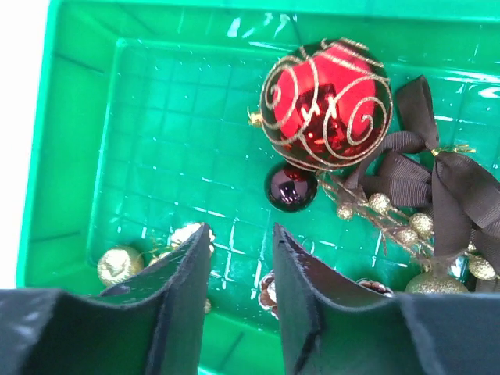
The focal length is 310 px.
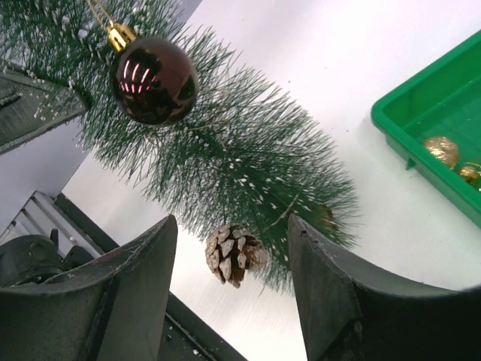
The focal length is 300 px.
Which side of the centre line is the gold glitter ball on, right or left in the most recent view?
Right
